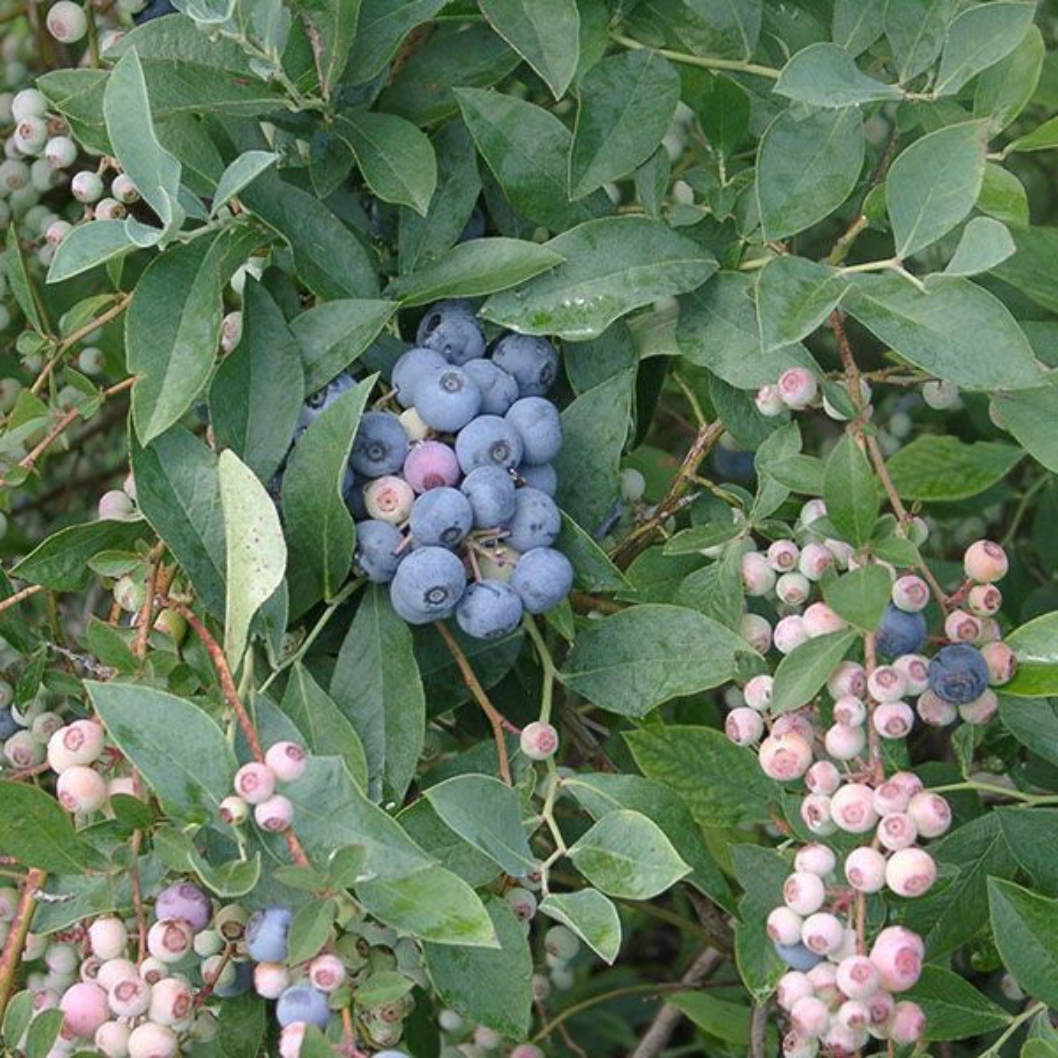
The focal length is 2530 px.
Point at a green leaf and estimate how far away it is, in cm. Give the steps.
Position in the image: (321, 501)
Endpoints: (302, 612), (342, 394)
Apparent size = √((342 - 302)² + (612 - 394)²) = 222 px
Actual size ≈ 4.5 cm
Depth = focal length · actual size / apparent size = 2530 · 4.5 / 222 = 51.3 cm
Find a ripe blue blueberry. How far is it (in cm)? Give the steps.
Position in the image: (427, 584)
Endpoints: (404, 619), (450, 552)
Apparent size = √((450 - 404)² + (619 - 552)²) = 81 px
Actual size ≈ 1.6 cm
Depth = focal length · actual size / apparent size = 2530 · 1.6 / 81 = 50.0 cm
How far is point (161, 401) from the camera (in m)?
0.511
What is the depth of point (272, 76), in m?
0.529
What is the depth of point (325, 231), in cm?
54.5
